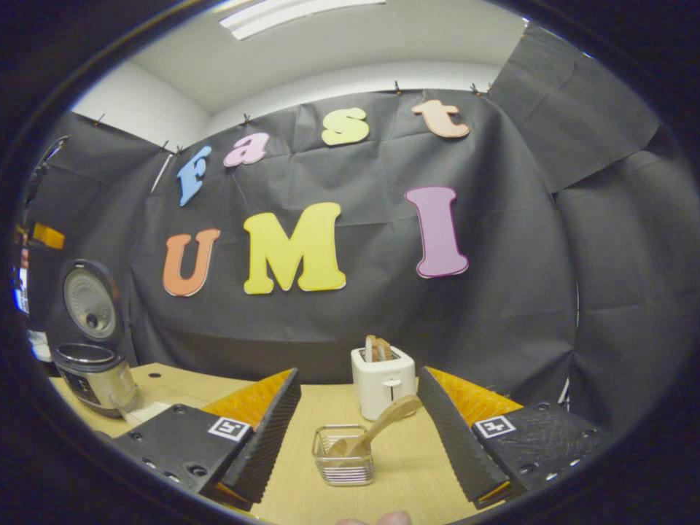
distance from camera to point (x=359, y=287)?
approximately 66.5 centimeters
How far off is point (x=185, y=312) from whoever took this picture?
approximately 74.9 centimeters
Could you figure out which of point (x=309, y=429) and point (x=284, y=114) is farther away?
point (x=284, y=114)
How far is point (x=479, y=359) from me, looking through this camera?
approximately 57.8 centimeters
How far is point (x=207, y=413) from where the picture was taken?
approximately 6.4 centimeters
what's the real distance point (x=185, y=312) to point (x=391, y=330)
approximately 76.7 centimeters
